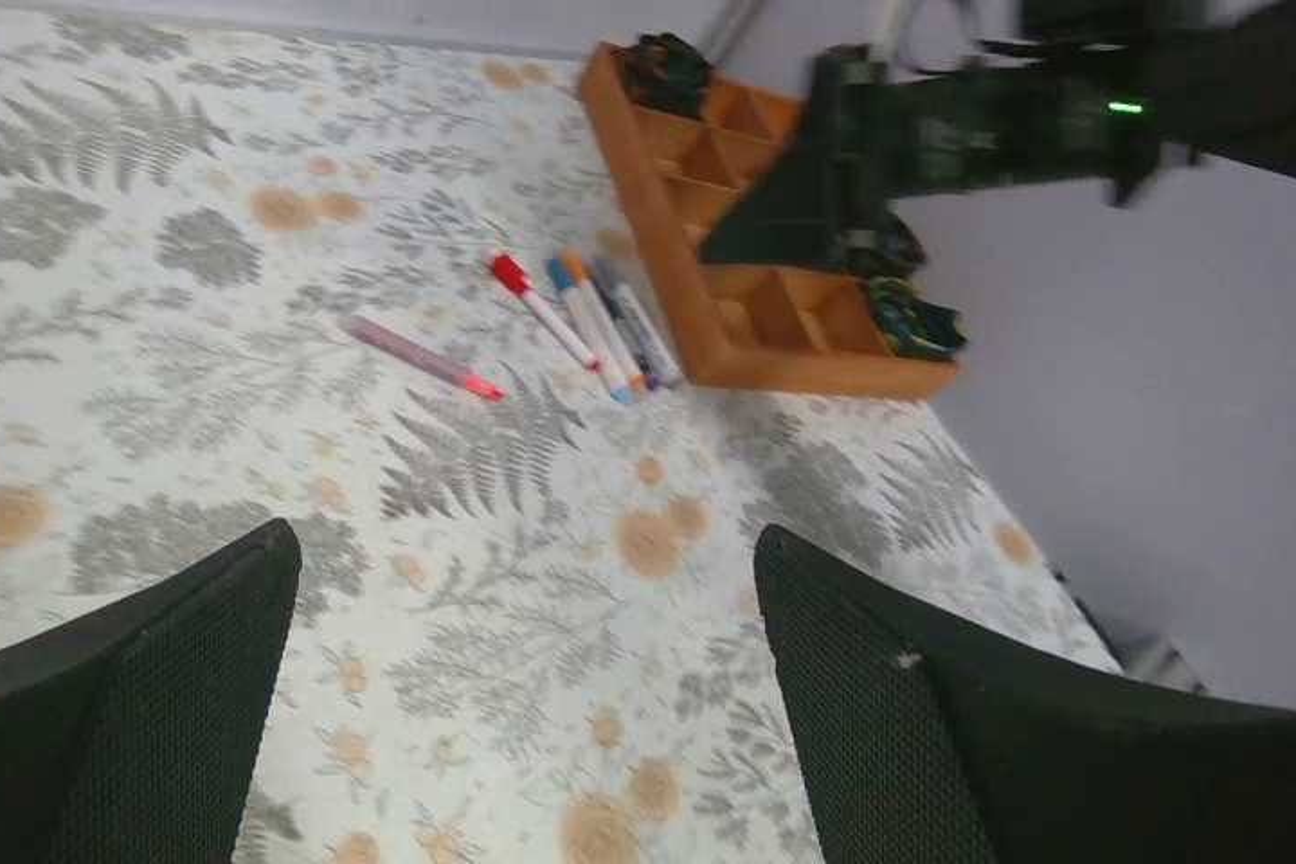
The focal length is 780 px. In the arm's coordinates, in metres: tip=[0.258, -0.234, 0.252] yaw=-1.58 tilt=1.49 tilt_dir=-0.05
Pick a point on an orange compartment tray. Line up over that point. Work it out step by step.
Orange compartment tray: pixel (713, 332)
Going straight down, the gripper lands at: (306, 780)
Offset right in the image: about 0.224 m
Offset up in the image: about 0.306 m
Image right, in the arm's axes = (cos(yaw), sin(yaw)) = (cos(-1.58), sin(-1.58)) = (-0.009, -1.000)
Image up, in the arm's axes = (-sin(yaw), cos(yaw)) = (1.000, -0.009)
Move = offset right * image right + offset up * image up = 0.224 * (-0.009, -1.000) + 0.306 * (1.000, -0.009) = (0.304, -0.227) m
Goal = tip + move = (0.258, -0.234) + (0.304, -0.227) = (0.562, -0.461) m
Length of the move = sqrt(0.304^2 + (-0.227)^2) = 0.379 m
Already lined up (within 0.02 m)? 0.379 >= 0.02, so no
